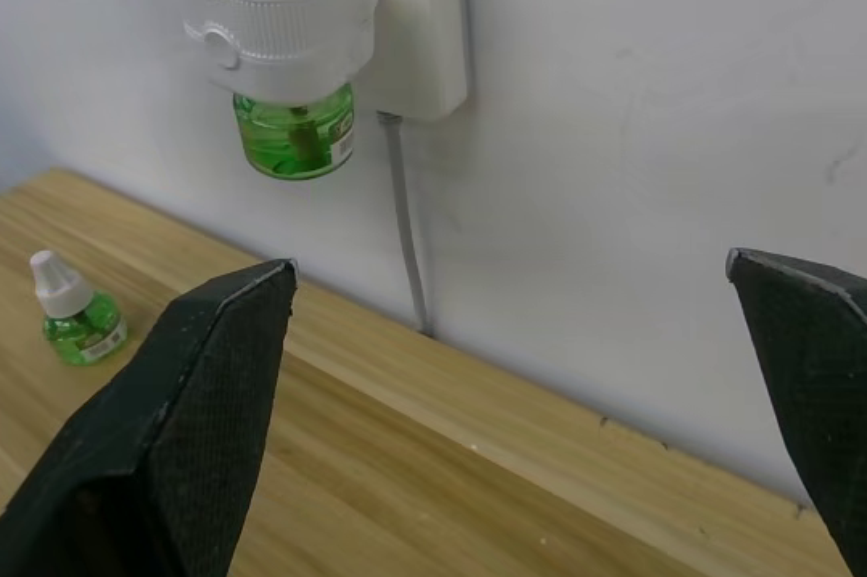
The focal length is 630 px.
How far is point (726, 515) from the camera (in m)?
0.29
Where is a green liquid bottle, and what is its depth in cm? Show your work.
Pixel: (293, 134)
Edge pixels: (241, 140), (353, 129)
Apparent span = √((353 − 241)² + (140 − 129)²) = 113 px
True span ≈ 4.3 cm
Distance = focal length × true span ÷ apparent span = 630 × 4.3 ÷ 113 = 24.0 cm
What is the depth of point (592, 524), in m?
0.29
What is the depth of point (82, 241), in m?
0.52
